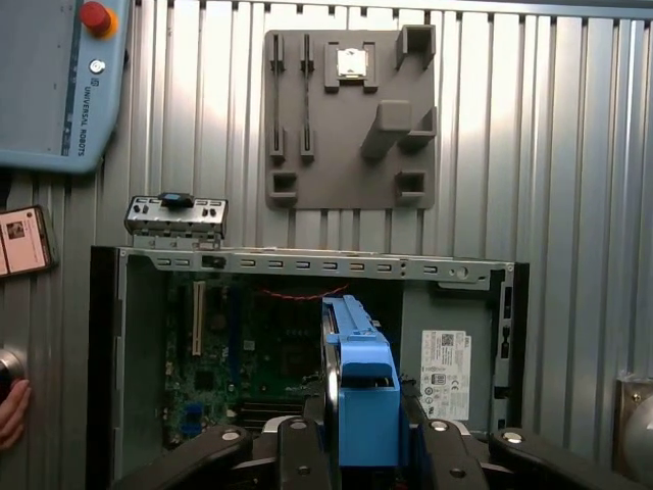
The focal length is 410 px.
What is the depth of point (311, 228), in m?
0.50
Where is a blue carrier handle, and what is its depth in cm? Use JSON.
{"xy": [362, 393], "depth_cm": 13.4}
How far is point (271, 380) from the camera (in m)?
0.48
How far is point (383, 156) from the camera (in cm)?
49.0
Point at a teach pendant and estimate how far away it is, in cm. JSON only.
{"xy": [56, 81], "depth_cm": 46.3}
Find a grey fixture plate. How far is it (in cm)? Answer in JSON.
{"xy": [347, 111], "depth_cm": 49.2}
